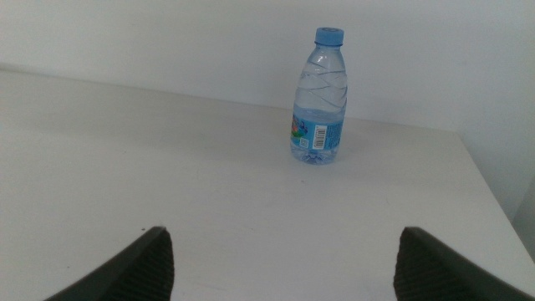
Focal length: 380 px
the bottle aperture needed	6.3 cm
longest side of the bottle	16.8 cm
